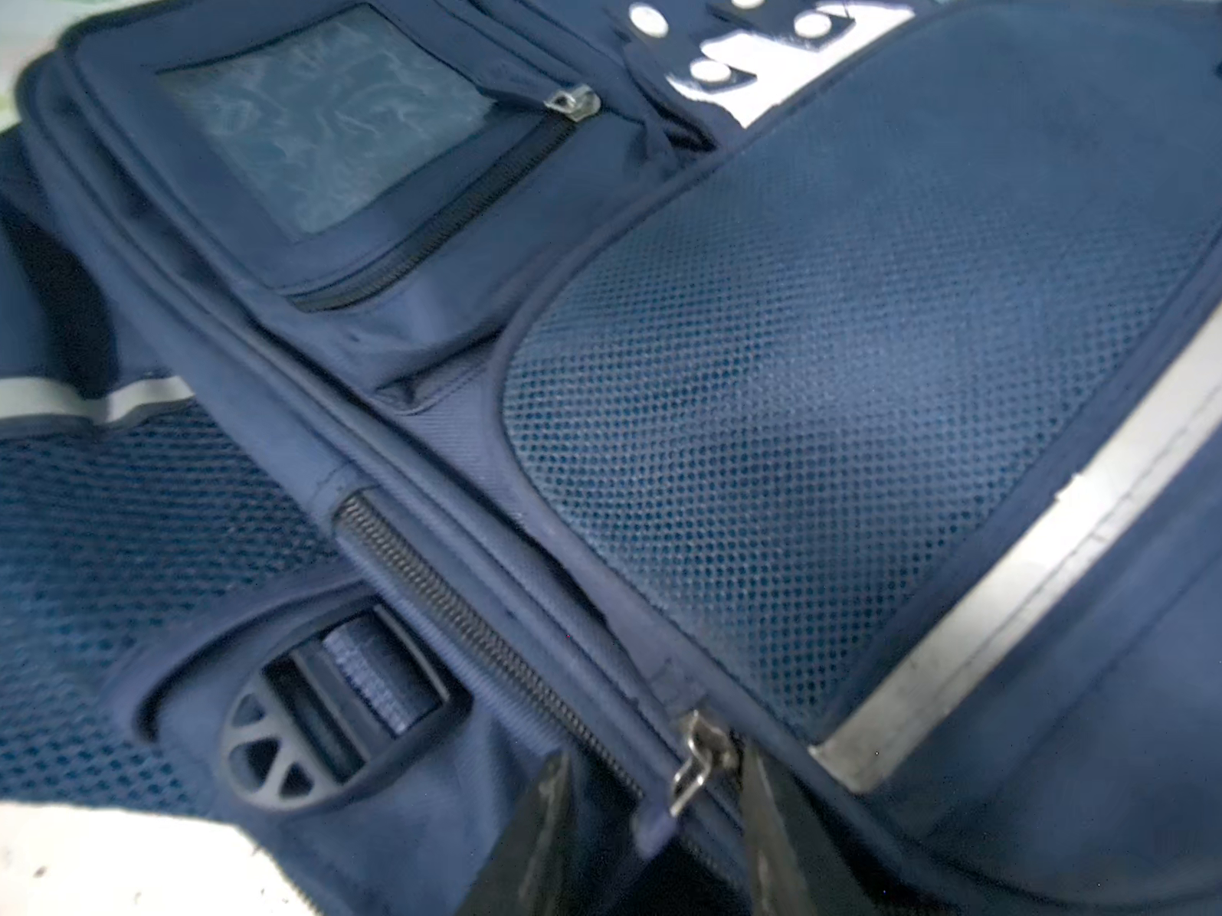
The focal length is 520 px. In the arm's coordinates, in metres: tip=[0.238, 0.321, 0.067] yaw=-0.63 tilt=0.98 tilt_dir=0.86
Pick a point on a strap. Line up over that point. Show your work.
Strap: pixel (1203, 384)
Spot straight below the gripper: (645, 772)
Error right in the image ≈ 0.085 m
Error up in the image ≈ 0.052 m
Image right, in the arm's axes = (cos(yaw), sin(yaw)) = (cos(-0.63), sin(-0.63)) = (0.808, -0.589)
Image up, in the arm's axes = (-sin(yaw), cos(yaw)) = (0.589, 0.808)
Move = error right · image right + error up · image up = 0.085 · (0.808, -0.589) + 0.052 · (0.589, 0.808) = (0.099, -0.008) m
Goal = tip + move = (0.238, 0.321) + (0.099, -0.008) = (0.337, 0.313) m
Distance to move = √(0.099² + (-0.008)²) = 0.099 m
Lined up already (within 0.02 m)? 0.099 ≥ 0.02, so no
